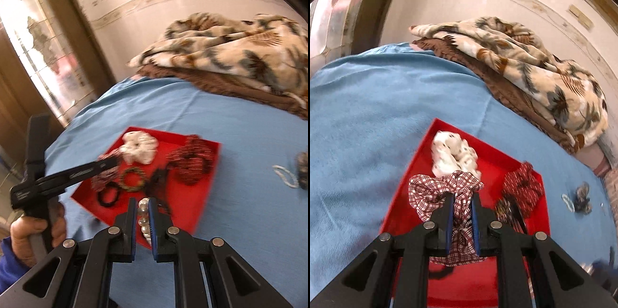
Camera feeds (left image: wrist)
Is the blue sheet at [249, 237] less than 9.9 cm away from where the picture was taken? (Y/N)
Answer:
N
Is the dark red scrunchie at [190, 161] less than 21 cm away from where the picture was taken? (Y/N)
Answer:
N
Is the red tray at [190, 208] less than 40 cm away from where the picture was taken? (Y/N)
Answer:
Y
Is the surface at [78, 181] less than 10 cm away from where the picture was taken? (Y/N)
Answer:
N
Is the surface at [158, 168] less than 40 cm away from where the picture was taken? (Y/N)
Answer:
Y
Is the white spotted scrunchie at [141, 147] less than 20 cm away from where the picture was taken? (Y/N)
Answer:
N
